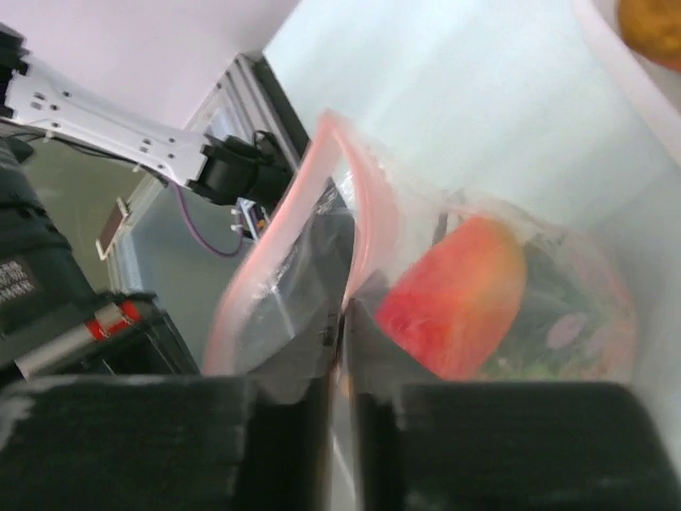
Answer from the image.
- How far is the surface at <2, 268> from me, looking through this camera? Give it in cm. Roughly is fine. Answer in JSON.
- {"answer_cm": 17}
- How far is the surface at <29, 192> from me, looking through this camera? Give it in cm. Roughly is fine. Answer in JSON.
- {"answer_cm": 20}
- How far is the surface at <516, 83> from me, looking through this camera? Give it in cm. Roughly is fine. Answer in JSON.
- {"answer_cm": 44}
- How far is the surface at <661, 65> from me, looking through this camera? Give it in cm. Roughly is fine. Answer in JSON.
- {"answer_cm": 31}
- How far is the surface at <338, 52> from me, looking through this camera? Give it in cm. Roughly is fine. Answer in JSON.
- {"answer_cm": 62}
